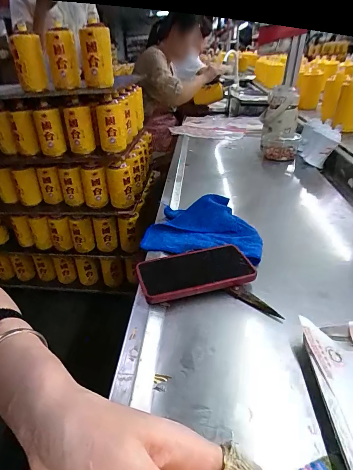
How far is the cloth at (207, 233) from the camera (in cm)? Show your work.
Opposite edges: (145, 230), (262, 247)
True size parallel to the image plane ≈ 22.1 cm
Size in the image = √((262 − 145)² + (247 − 230)²) = 118 px
Focal length ≈ 300 px
Distance from the camera = focal length × true size / size in the image = 300 × 22.1 / 118 = 56.2 cm
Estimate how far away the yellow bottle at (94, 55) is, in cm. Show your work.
Opposite edges: (93, 22), (99, 88)
True size parallel to the image plane ≈ 18.7 cm
Size in the image = √((99 − 93)² + (88 − 22)²) = 66 px
Distance from the camera = focal length × true size / size in the image = 300 × 18.7 / 66 = 85.0 cm
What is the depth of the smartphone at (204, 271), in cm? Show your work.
Opposite edges: (140, 286), (250, 262)
True size parallel to the image plane ≈ 17.1 cm
Size in the image = √((250 − 140)² + (286 − 262)²) = 113 px
Distance from the camera = focal length × true size / size in the image = 300 × 17.1 / 113 = 45.4 cm
